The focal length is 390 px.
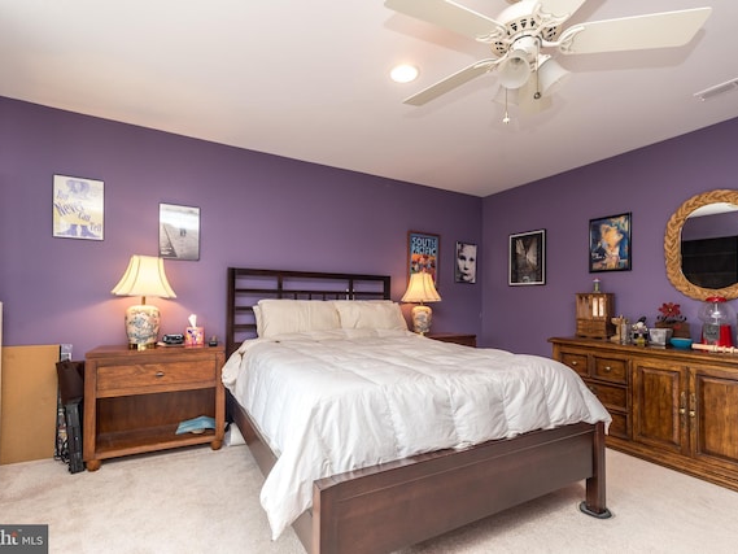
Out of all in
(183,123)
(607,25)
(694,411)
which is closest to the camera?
(607,25)

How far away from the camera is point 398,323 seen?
375 cm

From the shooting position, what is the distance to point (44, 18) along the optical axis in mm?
1967

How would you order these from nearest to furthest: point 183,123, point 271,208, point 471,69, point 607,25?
point 607,25
point 471,69
point 183,123
point 271,208

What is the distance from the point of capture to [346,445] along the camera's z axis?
151 cm

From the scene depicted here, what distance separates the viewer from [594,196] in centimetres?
386

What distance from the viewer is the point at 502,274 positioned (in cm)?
485

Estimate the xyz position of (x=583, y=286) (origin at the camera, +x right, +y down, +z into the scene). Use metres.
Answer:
(2.20, 0.09, 3.95)

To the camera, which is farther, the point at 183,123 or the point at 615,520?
the point at 183,123

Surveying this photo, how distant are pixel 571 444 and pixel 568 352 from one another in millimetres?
1636

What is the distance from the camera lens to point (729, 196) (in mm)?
2893

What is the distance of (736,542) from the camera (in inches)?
74.2

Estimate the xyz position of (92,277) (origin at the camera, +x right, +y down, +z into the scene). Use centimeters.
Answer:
(-214, 0, 304)

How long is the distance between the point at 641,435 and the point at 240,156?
408 cm

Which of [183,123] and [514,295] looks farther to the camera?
[514,295]

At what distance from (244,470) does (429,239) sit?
3.15 m

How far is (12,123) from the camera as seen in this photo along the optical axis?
9.22ft

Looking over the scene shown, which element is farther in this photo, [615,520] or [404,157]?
[404,157]

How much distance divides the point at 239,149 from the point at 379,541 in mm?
3317

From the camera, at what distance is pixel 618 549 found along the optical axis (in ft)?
5.98

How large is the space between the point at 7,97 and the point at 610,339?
5.11m

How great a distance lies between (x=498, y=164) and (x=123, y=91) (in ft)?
10.7

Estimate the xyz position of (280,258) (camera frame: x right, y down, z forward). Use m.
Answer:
(-0.86, -0.18, 3.80)
